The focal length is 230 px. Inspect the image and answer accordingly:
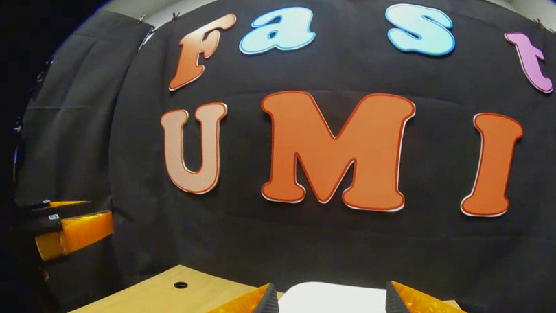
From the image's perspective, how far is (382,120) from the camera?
434 mm

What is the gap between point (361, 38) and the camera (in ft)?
1.47

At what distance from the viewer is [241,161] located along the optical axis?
56.9 cm

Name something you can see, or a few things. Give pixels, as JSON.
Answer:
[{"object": "wooden table", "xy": [147, 304]}]

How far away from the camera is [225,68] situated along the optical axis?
579 mm

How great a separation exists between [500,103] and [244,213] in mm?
765

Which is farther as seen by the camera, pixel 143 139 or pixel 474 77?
pixel 143 139

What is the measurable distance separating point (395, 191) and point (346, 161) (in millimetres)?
135

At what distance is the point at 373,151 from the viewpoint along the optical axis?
443mm

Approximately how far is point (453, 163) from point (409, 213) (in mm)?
174

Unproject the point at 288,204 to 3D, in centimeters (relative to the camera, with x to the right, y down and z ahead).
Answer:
(2.5, 13.5, 52.9)

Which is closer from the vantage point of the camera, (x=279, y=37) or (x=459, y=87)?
(x=459, y=87)

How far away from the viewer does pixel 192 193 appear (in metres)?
0.66

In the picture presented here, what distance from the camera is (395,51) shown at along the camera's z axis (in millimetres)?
422

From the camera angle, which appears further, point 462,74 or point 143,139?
point 143,139

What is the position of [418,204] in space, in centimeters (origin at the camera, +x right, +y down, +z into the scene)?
(32.0, 11.9, 41.7)

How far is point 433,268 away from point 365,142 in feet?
1.43

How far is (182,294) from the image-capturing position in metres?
0.54
